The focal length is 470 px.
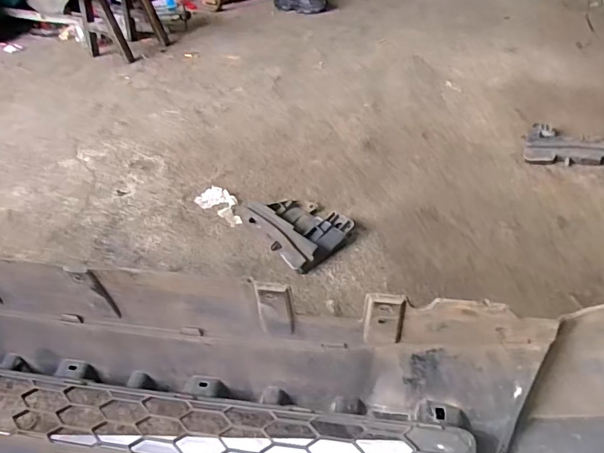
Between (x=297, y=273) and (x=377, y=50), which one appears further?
(x=377, y=50)

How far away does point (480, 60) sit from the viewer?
1663 mm

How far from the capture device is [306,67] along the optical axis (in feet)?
5.461

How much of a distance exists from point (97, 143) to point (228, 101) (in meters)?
0.412

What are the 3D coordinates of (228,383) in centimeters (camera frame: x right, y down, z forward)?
(-10.1, 21.6, 64.8)

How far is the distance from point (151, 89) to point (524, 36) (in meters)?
1.415

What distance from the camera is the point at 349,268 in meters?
0.913

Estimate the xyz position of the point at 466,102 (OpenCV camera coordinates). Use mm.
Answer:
(492, -370, 1411)

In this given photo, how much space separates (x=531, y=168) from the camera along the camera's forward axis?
1135 mm

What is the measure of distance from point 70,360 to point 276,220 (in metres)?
0.461

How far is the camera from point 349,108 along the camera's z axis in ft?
4.679

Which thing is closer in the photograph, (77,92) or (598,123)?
(598,123)

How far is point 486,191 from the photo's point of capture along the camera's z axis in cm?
108.2

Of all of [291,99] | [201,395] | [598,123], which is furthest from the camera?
[291,99]

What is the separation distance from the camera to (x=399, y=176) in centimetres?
114.4

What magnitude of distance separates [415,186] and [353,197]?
153 millimetres

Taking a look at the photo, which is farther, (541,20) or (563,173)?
(541,20)

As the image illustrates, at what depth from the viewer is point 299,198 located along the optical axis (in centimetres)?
108.7

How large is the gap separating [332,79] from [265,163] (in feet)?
1.731

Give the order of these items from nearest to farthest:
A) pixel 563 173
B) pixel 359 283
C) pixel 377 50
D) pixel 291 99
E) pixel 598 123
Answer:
pixel 359 283 < pixel 563 173 < pixel 598 123 < pixel 291 99 < pixel 377 50

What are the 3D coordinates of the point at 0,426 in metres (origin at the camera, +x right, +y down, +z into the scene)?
(-0.444, 0.296, 0.696)

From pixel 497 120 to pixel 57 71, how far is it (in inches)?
58.21

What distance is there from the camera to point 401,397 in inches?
23.97
